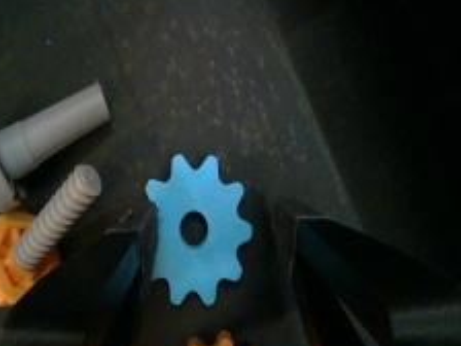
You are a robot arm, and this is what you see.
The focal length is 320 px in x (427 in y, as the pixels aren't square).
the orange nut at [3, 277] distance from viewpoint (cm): 12.4
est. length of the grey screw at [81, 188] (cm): 4.5
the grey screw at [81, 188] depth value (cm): 11.4
